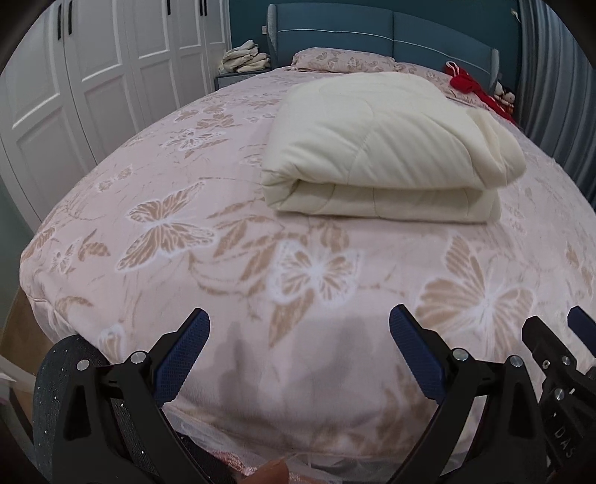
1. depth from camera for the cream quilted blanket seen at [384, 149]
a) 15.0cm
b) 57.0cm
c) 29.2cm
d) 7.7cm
a
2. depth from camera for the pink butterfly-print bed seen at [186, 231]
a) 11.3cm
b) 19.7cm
b
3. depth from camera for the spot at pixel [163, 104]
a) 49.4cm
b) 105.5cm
b
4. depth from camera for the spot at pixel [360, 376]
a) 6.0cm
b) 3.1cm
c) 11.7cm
c
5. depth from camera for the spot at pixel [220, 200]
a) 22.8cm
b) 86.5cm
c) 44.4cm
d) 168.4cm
a
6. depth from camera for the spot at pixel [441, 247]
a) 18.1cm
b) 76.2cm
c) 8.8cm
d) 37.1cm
a
